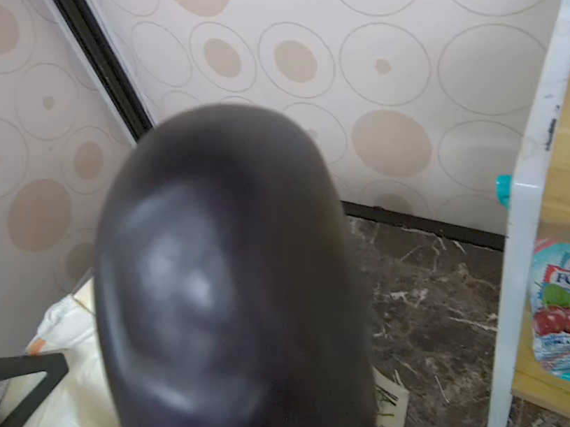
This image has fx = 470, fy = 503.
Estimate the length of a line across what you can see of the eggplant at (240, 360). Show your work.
Physical span ≈ 4.4 cm
Edge pixels: (106, 372), (368, 349)
Span in pixels = √((368 − 106)² + (372 − 349)²) = 263 px
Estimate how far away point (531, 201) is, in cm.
20.0
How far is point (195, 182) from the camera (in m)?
0.07
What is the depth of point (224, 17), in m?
0.59
